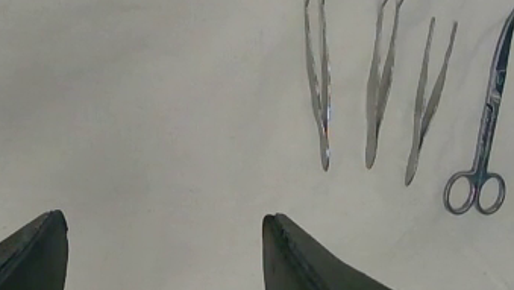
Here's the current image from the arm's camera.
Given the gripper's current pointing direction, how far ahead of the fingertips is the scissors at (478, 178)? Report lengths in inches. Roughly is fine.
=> About 6 in, forward only.
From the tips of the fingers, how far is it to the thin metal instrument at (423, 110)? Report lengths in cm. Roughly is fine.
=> Around 27 cm, I'd say.
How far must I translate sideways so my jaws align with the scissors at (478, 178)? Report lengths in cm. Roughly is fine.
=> That's 20 cm to the right.
